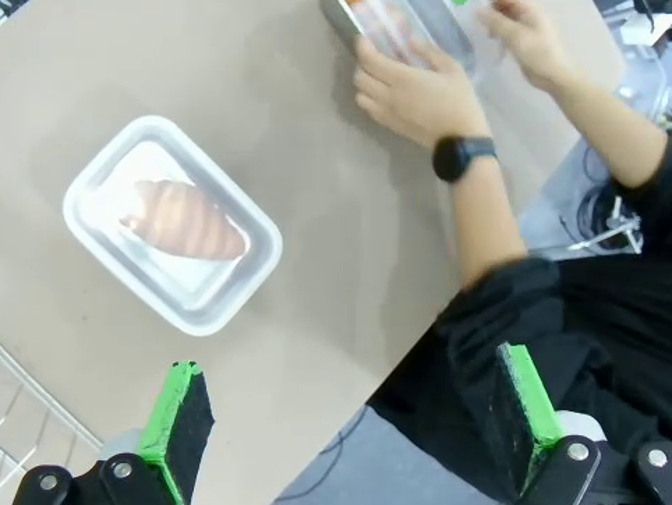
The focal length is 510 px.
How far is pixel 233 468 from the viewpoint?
1.752 ft

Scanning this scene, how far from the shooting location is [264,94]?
0.53m

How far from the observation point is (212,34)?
49.8 cm

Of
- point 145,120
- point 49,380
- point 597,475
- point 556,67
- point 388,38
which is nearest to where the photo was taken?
point 597,475

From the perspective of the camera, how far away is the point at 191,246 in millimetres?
471

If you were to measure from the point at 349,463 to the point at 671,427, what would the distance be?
1.36m

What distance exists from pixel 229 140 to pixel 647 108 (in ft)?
7.38

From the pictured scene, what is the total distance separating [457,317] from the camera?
46.3 cm

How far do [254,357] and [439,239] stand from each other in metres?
0.27

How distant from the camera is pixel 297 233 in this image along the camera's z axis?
21.66 inches

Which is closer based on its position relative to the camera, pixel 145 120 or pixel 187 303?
pixel 145 120

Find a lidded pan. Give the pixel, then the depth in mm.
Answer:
(174, 243), 463 mm

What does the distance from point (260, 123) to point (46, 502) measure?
48.6cm

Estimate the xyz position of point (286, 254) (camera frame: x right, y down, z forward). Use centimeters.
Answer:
(-5.3, 0.2, 54.7)

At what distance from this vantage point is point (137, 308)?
0.49m

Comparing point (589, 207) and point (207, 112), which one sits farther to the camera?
point (589, 207)

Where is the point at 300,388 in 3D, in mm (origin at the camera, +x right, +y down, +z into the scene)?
(-40, 154, 562)

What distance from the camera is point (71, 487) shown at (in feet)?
0.28
